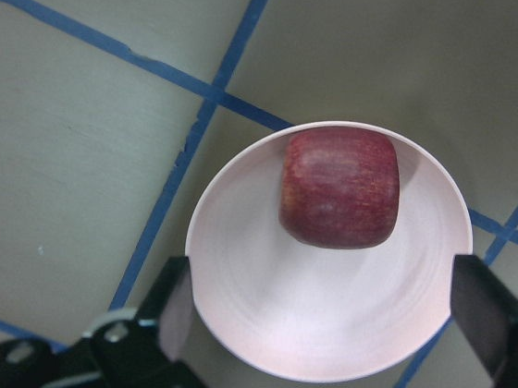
**Question:** fingertips—the plate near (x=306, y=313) distance, in m? No need to be exact.
**Answer:** 0.19m.

**Question:** fingertips—the dark red apple distance, in m? No need to be exact.
**Answer:** 0.08m.

